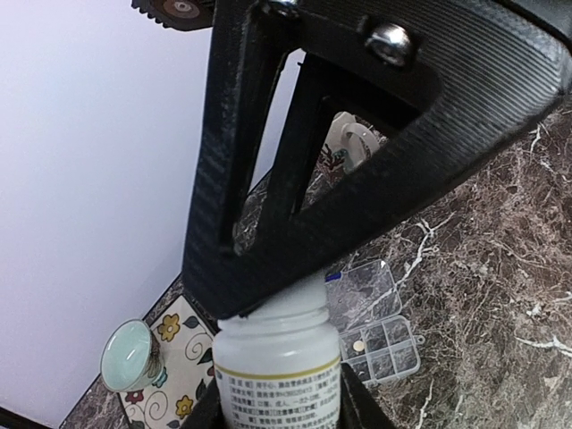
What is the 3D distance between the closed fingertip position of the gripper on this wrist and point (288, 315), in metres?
0.039

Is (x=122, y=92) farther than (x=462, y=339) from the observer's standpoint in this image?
Yes

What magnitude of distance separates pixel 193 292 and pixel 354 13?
63mm

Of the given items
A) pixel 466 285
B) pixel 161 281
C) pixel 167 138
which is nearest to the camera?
pixel 466 285

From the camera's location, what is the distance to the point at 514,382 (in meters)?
0.201

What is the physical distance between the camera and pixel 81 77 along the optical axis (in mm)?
393

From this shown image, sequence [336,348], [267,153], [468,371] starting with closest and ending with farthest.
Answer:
[336,348], [468,371], [267,153]

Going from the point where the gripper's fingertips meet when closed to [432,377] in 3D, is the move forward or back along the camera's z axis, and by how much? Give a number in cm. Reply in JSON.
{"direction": "forward", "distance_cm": 15.8}

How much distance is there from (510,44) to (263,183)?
2.031 feet

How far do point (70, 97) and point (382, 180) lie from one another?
529mm

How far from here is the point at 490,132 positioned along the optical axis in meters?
0.030

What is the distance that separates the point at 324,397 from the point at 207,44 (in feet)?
2.005

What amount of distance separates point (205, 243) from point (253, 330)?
2.4cm

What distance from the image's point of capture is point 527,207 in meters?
0.304

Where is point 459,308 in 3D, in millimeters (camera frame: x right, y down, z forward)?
(196, 101, 282)

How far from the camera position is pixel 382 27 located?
1.47 inches

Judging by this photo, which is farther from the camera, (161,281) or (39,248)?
(161,281)

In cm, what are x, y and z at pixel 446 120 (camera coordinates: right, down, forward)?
(2.1, -1.2, 3.3)

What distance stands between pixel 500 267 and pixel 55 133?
0.648m

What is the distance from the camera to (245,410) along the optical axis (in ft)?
0.210

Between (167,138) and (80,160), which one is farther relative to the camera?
(167,138)

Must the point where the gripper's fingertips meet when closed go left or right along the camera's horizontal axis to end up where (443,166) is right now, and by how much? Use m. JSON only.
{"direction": "right", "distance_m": 0.019}

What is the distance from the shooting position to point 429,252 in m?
0.347

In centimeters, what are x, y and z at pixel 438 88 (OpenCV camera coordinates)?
(2.1, -1.7, 3.5)

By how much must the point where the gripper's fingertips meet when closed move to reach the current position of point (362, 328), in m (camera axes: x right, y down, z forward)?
(0.093, 0.075, 0.234)

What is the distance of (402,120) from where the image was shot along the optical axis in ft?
0.258

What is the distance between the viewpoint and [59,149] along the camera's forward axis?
0.399 meters
